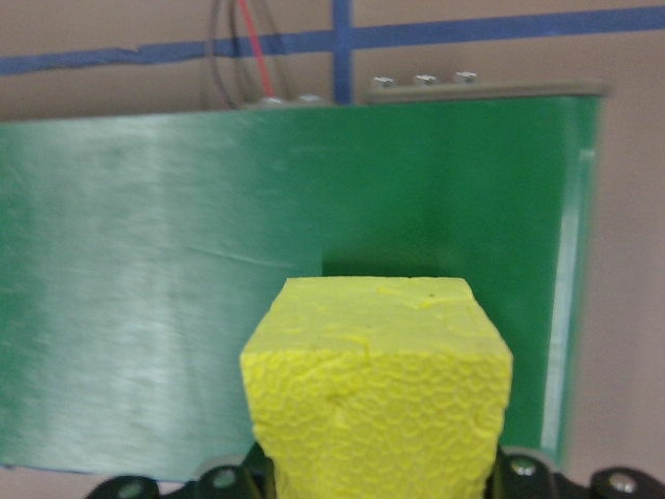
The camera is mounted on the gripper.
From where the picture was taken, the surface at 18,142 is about 0.188 metres away.
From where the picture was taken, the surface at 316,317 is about 0.128 metres away.
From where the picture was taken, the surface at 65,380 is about 0.205 metres away.
